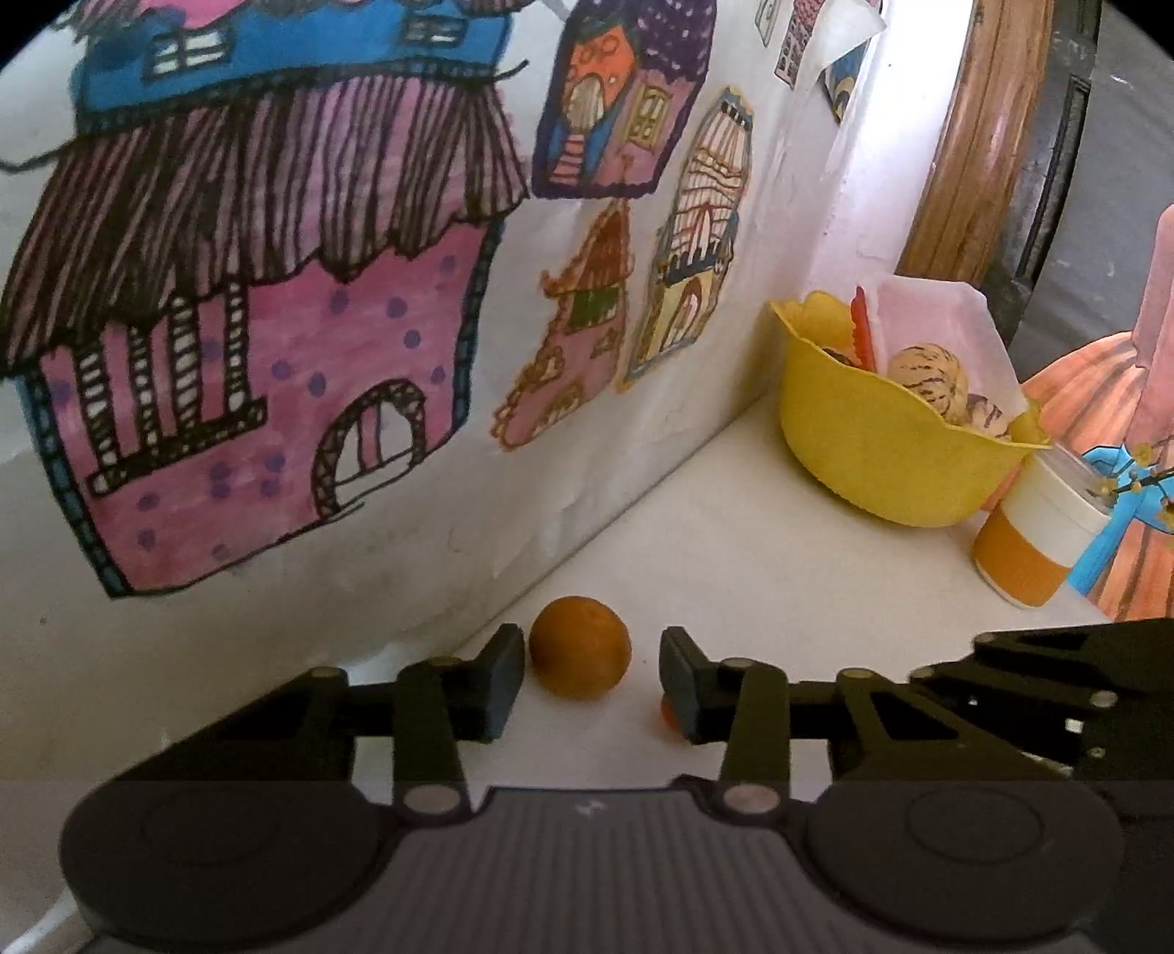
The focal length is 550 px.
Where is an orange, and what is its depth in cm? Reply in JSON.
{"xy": [580, 648], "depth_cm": 15.5}
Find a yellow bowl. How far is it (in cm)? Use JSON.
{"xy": [881, 456], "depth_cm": 27.9}
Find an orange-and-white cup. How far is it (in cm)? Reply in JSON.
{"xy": [1032, 540], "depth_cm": 27.3}
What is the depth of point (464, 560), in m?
0.125
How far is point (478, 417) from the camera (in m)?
0.104
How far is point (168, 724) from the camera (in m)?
0.068
